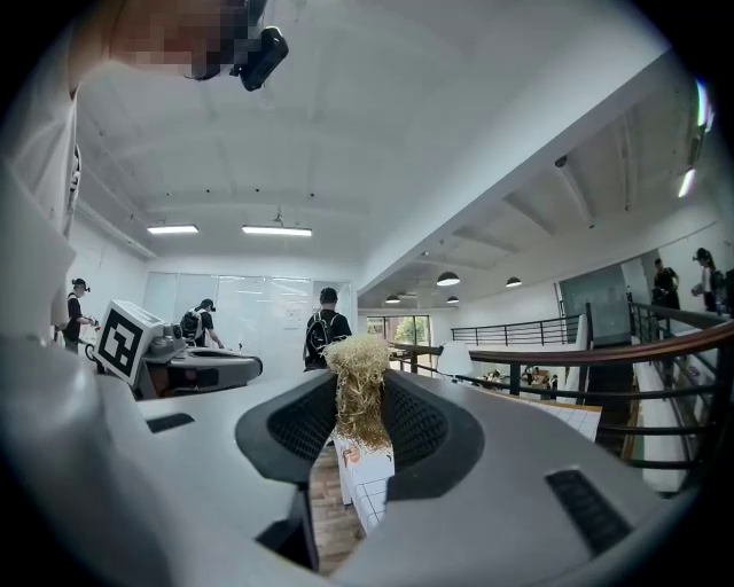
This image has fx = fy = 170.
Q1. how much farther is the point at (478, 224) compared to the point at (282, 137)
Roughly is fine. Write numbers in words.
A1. One hundred eighty-eight centimetres

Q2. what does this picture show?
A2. A gripper holding a clump of straw-like strands in a white indoor space with people standing in the background.

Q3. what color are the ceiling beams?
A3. White

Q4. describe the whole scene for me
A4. A fisheye view from a gripper holding a bundle of dry, straw-like material between its dark textured jaws. Behind it is a bright white room with several people, some wearing backpacks and headgear, and another gripper-like device with a black and white marker cube on the left. On the right, a curved railing runs beside stairs and an open area below.

